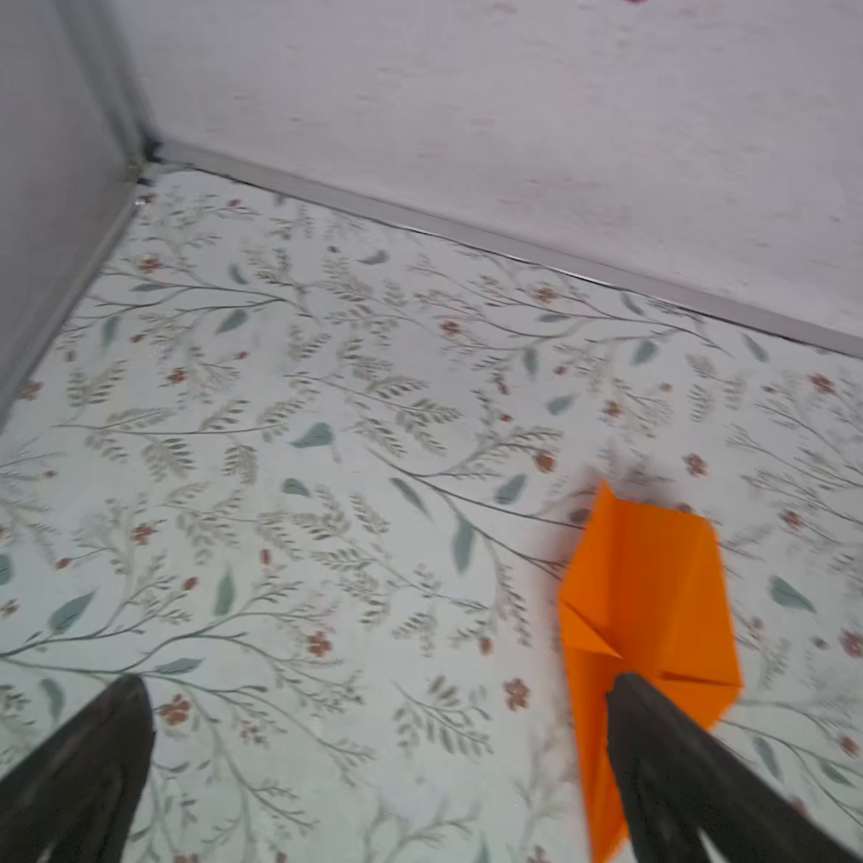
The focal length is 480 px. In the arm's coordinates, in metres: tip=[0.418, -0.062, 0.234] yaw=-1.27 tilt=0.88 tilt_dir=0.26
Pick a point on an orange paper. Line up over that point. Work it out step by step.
Orange paper: pixel (643, 597)
Going straight down, the gripper lands at: (361, 670)
Gap right in the picture ≈ 0.177 m
Gap up in the picture ≈ 0.038 m
Picture right, in the arm's axes = (cos(yaw), sin(yaw)) = (cos(-1.27), sin(-1.27)) = (0.296, -0.955)
Picture up, in the arm's axes = (-sin(yaw), cos(yaw)) = (0.955, 0.296)
Move = gap right × picture right + gap up × picture up = 0.177 × (0.296, -0.955) + 0.038 × (0.955, 0.296) = (0.089, -0.158) m
New position = tip + move = (0.418, -0.062) + (0.089, -0.158) = (0.507, -0.220) m
Distance to move = √(0.089² + (-0.158)²) = 0.181 m
Lined up to begin with (within 0.02 m)? 0.181 ≥ 0.02, so no
